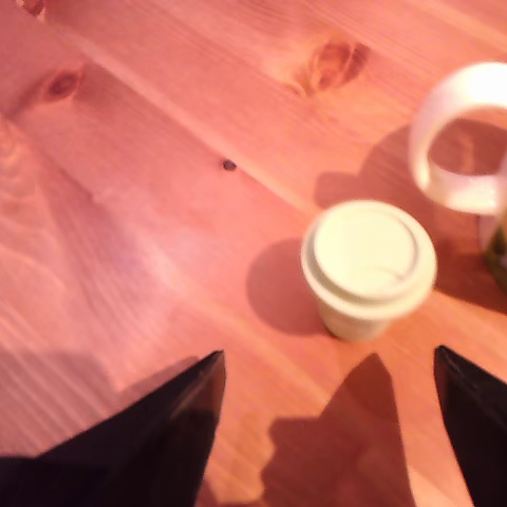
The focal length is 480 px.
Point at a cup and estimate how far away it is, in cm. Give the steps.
Pixel: (367, 254)
Edge pixels: (312, 292), (427, 235)
Size in pixels = sqrt((427 - 312)^2 + (292 - 235)^2) = 128 px
Physical size: about 3.5 cm
Distance = focal length * physical size / size in pixels = 480 * 3.5 / 128 = 13.1 cm
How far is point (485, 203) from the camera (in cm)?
15.5
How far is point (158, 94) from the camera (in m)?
0.211
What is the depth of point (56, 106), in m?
0.206
